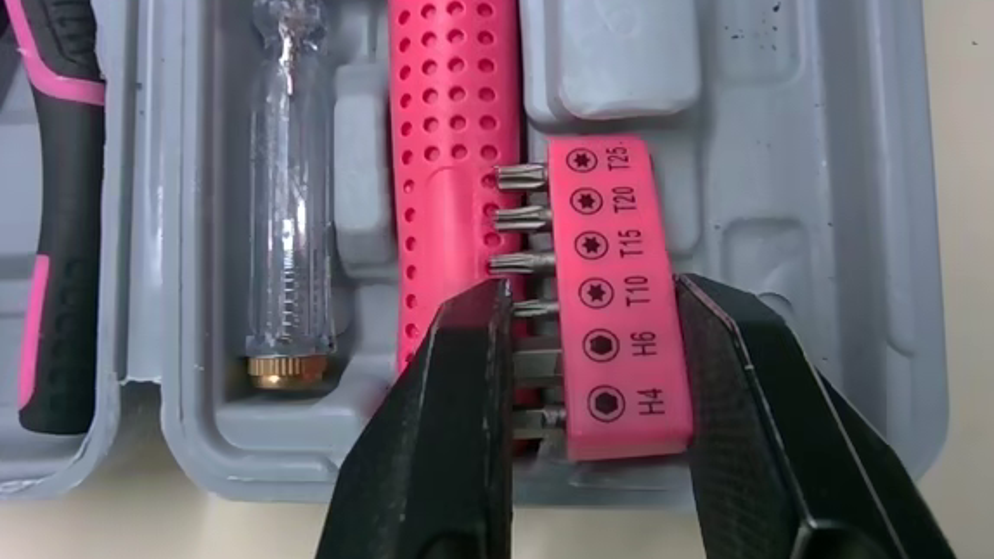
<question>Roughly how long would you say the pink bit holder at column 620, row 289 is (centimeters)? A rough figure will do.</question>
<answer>It measures roughly 5 centimeters.</answer>
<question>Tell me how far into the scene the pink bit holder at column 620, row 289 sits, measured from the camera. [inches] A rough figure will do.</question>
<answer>Approximately 4 inches.</answer>
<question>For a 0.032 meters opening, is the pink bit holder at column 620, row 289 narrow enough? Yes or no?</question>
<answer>yes</answer>
